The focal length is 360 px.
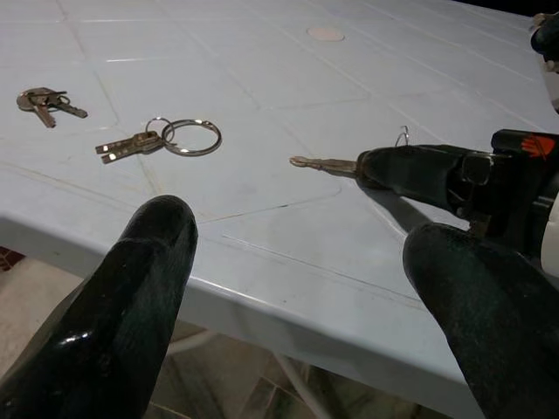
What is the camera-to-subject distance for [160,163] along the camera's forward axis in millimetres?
229

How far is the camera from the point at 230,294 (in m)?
0.169

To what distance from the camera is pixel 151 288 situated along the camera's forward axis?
70mm

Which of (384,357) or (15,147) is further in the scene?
(15,147)

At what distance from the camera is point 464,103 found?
1.128ft

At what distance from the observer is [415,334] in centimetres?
16.3

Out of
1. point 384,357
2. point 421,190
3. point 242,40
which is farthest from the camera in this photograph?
point 242,40

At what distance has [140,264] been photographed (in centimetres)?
6.9

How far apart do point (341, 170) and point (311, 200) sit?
37 millimetres

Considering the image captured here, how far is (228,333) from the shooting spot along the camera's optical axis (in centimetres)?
19.0

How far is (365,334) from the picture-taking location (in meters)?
0.161

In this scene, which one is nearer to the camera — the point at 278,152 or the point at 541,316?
the point at 541,316

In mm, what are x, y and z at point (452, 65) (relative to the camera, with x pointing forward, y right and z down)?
(420, 203, -175)

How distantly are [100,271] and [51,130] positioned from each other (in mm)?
224

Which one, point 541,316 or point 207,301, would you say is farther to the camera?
point 207,301

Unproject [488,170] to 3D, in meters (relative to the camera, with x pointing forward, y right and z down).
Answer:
(0.156, 0.092, -0.018)

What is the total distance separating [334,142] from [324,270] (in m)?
0.117

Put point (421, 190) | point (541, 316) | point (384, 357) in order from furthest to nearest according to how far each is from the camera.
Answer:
1. point (421, 190)
2. point (384, 357)
3. point (541, 316)

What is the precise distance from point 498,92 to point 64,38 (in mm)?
450

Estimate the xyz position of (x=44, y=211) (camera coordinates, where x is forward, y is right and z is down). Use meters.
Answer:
(0.192, -0.129, 0.000)

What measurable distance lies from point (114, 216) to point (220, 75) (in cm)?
18.5

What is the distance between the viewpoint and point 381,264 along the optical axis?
190 mm
